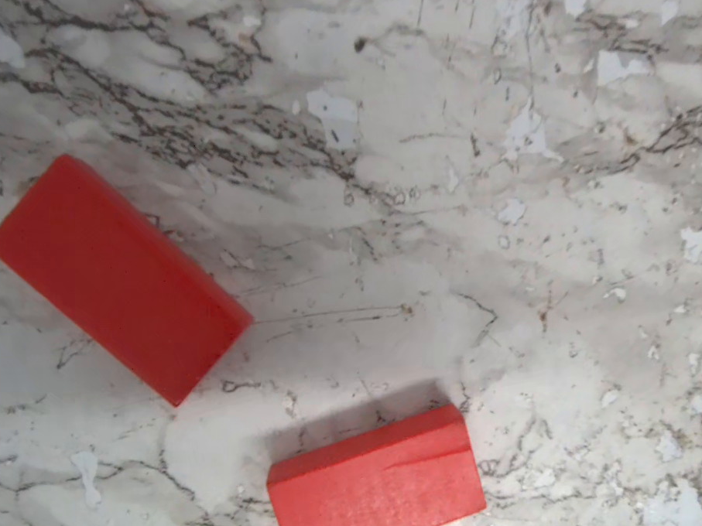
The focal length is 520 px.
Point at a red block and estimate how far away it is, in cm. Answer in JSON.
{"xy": [74, 239], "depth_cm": 13.4}
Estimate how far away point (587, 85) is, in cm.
16.5
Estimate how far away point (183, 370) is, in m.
0.142
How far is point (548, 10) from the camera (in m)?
0.161
